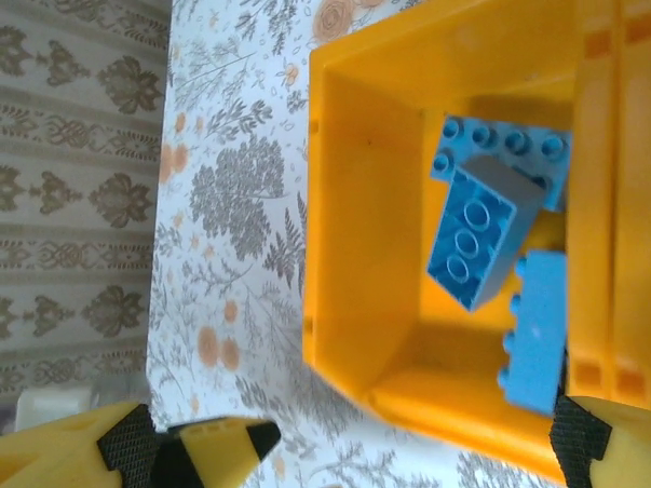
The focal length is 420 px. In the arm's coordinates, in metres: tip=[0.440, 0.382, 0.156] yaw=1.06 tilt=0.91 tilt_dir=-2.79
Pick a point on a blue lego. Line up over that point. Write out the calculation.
Blue lego: at (536, 346)
Where the gripper would land: (527, 364)
Gap right in the picture ≈ 0.004 m
Gap up in the picture ≈ 0.008 m
Picture right, in the arm's axes = (cos(yaw), sin(yaw)) = (cos(1.06), sin(1.06)) = (0.489, 0.872)
Picture up, in the arm's axes = (-sin(yaw), cos(yaw)) = (-0.872, 0.489)
Move = gap right × picture right + gap up × picture up = 0.004 × (0.489, 0.872) + 0.008 × (-0.872, 0.489) = (-0.005, 0.007) m
New position = tip + move = (0.440, 0.382) + (-0.005, 0.007) = (0.435, 0.389) m
Length of the move = √((-0.005)² + 0.007²) = 0.009 m
Lined up before moving (within 0.02 m)? 0.009 < 0.02, so yes
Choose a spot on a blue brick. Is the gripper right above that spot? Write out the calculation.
Blue brick: at (492, 205)
Where the gripper would land: (527, 364)
Gap right in the picture ≈ -0.007 m
Gap up in the picture ≈ 0.064 m
Picture right, in the arm's axes = (cos(yaw), sin(yaw)) = (cos(1.06), sin(1.06)) = (0.489, 0.872)
Picture up, in the arm's axes = (-sin(yaw), cos(yaw)) = (-0.872, 0.489)
Move = gap right × picture right + gap up × picture up = -0.007 × (0.489, 0.872) + 0.064 × (-0.872, 0.489) = (-0.059, 0.025) m
New position = tip + move = (0.440, 0.382) + (-0.059, 0.025) = (0.381, 0.407) m
Length of the move = √((-0.059)² + 0.025²) = 0.064 m
Lined up (within 0.02 m)? 0.064 ≥ 0.02, so no
